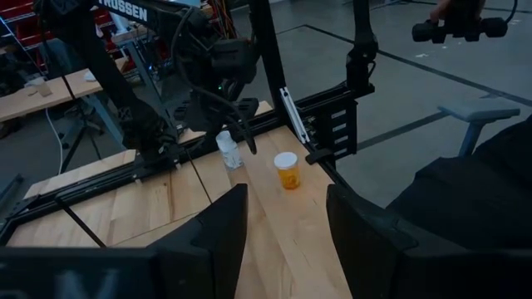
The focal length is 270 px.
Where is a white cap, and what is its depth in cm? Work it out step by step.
Position in the image: (285, 161)
Endpoints: (274, 160), (297, 160)
Size in the image = 297 − 274 = 23 px
Actual size ≈ 4.4 cm
Distance = focal length × actual size ÷ size in the image = 270 × 4.4 ÷ 23 = 51.7 cm
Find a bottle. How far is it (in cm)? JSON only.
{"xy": [228, 146], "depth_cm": 60.1}
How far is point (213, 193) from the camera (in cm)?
60.2
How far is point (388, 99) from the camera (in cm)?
234.6
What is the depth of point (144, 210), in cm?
60.5
